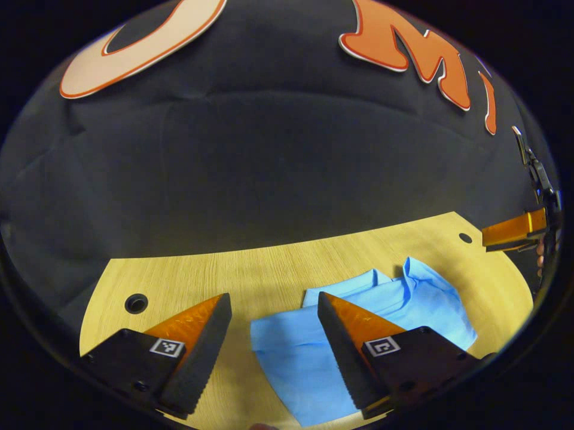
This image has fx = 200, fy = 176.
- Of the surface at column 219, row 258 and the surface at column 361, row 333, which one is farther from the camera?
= surface at column 219, row 258
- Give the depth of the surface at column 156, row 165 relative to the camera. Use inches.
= 8
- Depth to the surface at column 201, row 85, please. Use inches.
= 6
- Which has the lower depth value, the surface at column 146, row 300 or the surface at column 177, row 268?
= surface at column 146, row 300
